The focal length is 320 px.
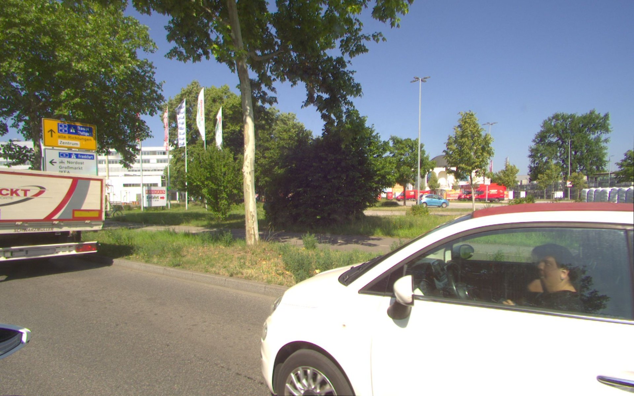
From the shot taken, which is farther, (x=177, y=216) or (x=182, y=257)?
(x=177, y=216)

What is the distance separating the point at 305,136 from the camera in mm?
16884

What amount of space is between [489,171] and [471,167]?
1431mm

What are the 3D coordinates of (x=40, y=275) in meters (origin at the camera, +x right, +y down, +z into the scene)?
(-5.99, 1.48, 7.02)

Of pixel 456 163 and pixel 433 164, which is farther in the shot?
pixel 433 164

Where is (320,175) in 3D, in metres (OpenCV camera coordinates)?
(0.13, -1.19, 14.08)

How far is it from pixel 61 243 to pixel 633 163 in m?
61.9

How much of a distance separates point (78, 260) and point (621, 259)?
1107cm

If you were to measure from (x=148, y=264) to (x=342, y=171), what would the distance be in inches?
371

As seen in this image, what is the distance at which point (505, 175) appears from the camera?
46004 mm

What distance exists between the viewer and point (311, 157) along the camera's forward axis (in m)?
15.9

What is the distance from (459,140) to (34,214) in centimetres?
1992

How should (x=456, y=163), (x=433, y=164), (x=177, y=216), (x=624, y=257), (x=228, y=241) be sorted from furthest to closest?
(x=433, y=164), (x=177, y=216), (x=456, y=163), (x=228, y=241), (x=624, y=257)

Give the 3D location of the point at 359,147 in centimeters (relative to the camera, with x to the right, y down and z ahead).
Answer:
(191, -249, 1487)

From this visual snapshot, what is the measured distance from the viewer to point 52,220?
6.86m

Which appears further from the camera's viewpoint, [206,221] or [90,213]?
[206,221]

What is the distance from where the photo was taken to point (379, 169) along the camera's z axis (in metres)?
15.3

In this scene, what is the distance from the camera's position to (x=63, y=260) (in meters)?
9.08

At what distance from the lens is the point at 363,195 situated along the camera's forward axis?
14988 millimetres

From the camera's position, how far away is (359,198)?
14812mm

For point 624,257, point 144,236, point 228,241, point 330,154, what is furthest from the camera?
point 330,154

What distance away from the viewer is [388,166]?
15.9 metres

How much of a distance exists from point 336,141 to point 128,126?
11548 mm
